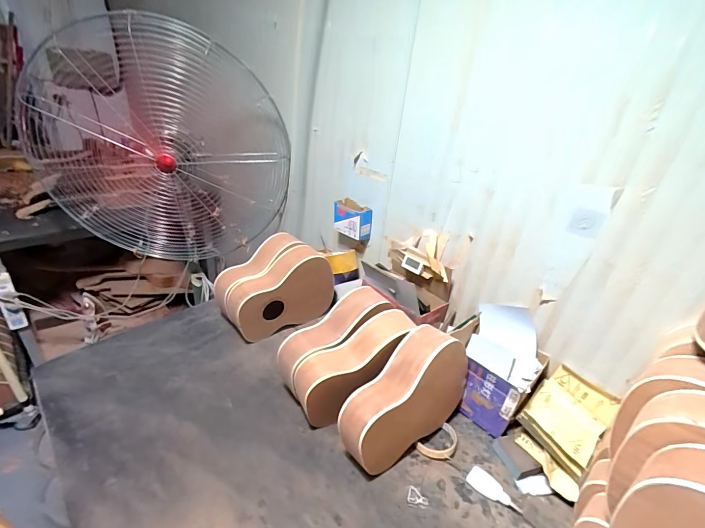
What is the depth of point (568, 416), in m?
0.651
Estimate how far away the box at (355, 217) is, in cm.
102.7
